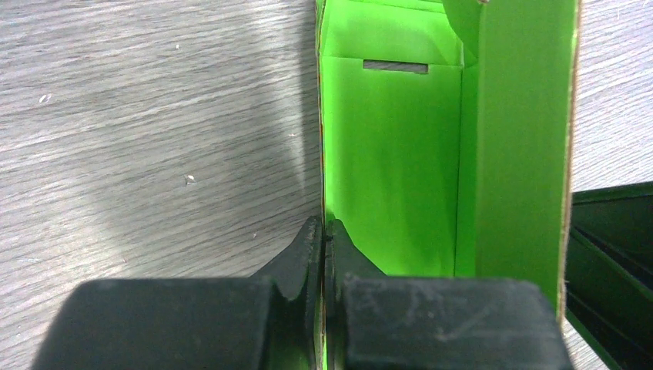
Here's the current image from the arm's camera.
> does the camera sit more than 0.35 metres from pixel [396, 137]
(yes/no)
No
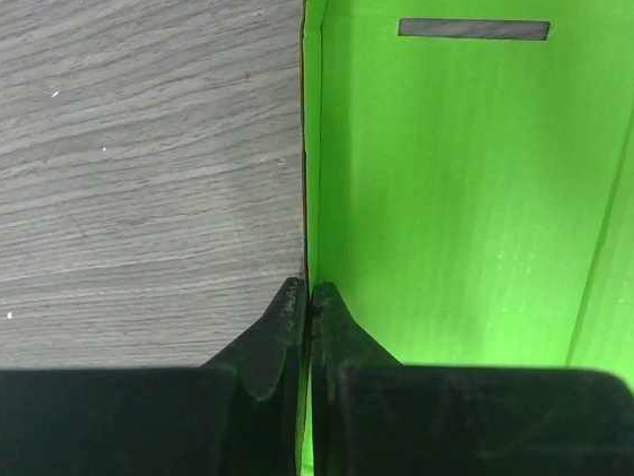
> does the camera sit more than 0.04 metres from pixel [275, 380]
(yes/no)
Yes
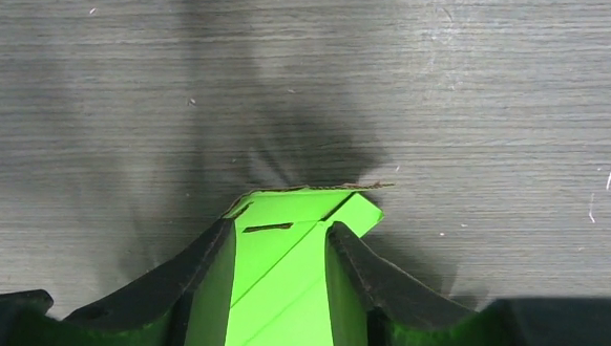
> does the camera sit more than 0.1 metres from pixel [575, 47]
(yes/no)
Yes
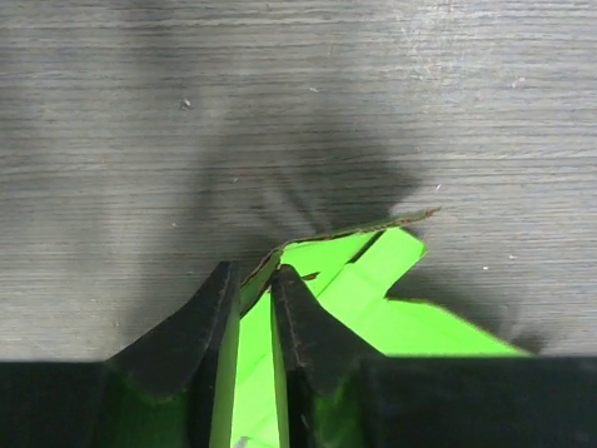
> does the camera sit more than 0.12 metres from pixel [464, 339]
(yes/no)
Yes
